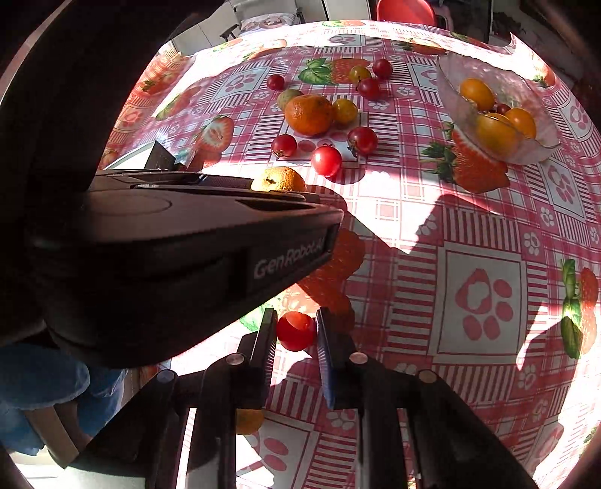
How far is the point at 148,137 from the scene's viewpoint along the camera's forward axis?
269 millimetres

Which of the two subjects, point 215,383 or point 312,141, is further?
point 312,141

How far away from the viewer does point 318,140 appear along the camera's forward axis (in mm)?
172

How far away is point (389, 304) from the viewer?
0.399ft

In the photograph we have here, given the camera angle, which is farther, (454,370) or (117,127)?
(117,127)

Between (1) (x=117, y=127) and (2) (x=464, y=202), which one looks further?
(1) (x=117, y=127)

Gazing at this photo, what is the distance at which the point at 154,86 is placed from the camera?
0.332 meters

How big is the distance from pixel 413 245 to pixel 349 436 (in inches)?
4.79

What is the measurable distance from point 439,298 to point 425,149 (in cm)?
11.2

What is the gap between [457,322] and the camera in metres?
0.107

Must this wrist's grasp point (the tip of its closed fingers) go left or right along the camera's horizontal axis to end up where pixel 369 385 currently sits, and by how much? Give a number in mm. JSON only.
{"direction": "right", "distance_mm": 23}

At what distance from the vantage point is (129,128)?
0.304m

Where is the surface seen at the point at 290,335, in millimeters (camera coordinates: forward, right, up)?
(112, -2, -40)

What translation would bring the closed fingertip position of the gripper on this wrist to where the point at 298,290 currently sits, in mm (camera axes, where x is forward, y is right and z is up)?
(10, 1, 16)

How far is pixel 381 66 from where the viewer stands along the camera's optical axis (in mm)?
165

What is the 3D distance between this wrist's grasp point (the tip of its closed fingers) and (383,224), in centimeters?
7.9

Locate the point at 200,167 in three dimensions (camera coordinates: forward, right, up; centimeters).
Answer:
(20.0, -9.2, 8.6)

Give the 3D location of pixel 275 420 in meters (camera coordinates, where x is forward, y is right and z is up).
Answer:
(0.117, -0.012, -0.101)

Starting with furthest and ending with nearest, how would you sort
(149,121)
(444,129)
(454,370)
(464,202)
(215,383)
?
(149,121), (444,129), (464,202), (454,370), (215,383)

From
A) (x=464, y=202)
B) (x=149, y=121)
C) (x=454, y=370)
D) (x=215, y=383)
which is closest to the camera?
(x=215, y=383)

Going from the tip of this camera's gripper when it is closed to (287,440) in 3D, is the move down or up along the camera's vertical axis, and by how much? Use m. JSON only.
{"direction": "down", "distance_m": 0.077}

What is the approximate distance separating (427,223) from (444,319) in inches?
2.36

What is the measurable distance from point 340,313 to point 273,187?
0.272ft

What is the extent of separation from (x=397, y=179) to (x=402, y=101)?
0.100m

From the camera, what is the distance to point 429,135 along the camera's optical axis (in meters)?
0.147

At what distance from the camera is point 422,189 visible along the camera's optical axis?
0.136 m

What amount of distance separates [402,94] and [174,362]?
311 millimetres
